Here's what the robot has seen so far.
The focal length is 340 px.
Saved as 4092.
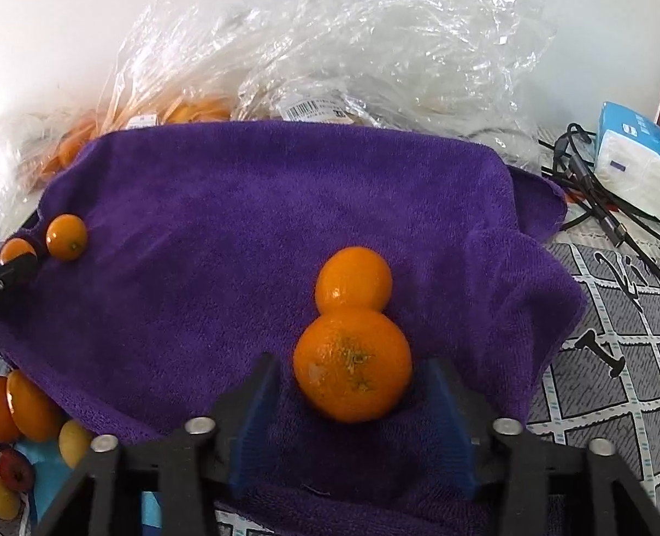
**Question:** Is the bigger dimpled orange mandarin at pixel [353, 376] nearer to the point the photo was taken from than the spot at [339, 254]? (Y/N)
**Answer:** Y

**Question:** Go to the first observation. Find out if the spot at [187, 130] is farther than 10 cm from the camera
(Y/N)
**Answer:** Y

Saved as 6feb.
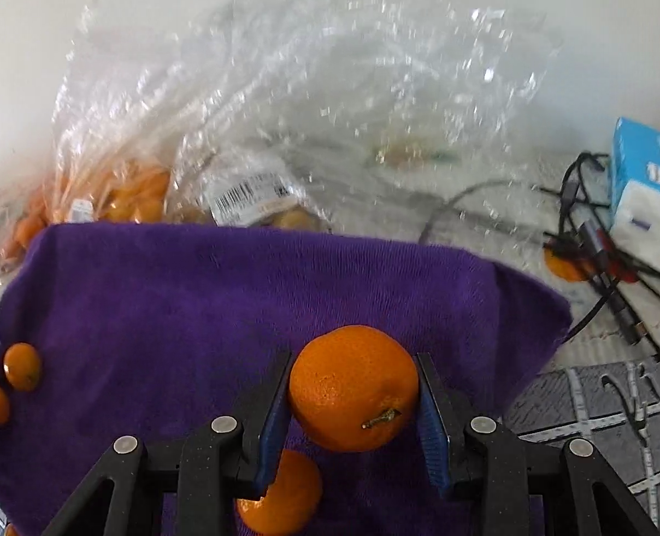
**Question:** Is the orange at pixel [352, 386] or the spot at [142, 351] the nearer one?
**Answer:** The orange at pixel [352, 386]

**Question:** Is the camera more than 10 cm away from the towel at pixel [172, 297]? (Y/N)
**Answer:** Y

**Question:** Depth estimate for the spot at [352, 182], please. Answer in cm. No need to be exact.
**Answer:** 19 cm

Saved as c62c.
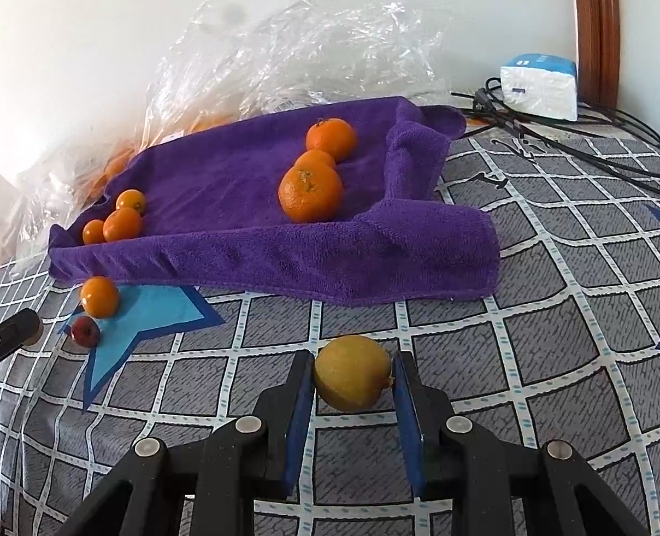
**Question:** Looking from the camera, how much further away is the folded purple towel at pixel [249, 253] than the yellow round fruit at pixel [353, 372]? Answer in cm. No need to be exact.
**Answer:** 7 cm

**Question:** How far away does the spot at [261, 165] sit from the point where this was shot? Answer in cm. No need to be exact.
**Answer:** 31 cm

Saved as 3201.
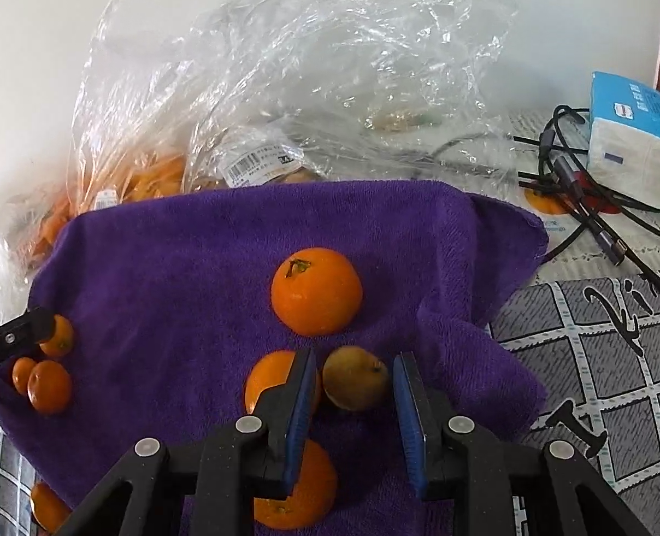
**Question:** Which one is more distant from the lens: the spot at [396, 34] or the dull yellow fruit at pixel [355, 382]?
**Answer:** The spot at [396, 34]

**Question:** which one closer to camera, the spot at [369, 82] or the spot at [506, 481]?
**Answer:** The spot at [506, 481]

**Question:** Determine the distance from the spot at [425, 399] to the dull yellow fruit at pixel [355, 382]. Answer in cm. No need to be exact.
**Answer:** 4 cm

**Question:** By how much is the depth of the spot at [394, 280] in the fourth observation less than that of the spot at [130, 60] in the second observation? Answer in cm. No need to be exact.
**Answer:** 3 cm

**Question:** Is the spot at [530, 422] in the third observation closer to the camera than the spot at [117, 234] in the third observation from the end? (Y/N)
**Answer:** Y

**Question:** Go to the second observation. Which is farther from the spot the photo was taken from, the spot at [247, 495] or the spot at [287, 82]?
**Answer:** The spot at [287, 82]

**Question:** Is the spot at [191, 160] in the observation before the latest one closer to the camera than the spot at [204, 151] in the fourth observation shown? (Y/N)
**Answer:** N

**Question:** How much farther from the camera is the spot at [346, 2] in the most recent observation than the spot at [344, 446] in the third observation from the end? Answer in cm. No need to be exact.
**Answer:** 9 cm

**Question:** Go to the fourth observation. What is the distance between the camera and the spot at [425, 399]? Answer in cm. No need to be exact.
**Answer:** 9 cm

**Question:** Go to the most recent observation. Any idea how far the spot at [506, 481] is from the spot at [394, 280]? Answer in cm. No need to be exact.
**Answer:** 12 cm

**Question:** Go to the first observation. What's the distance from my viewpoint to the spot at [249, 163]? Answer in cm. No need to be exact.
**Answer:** 23 cm

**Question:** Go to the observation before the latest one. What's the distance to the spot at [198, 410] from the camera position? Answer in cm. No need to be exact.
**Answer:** 14 cm

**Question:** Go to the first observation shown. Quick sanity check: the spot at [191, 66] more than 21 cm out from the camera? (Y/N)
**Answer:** Y

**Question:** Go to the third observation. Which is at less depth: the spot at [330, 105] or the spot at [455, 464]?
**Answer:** The spot at [455, 464]

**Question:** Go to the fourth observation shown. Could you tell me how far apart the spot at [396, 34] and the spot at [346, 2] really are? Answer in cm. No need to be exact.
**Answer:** 4 cm

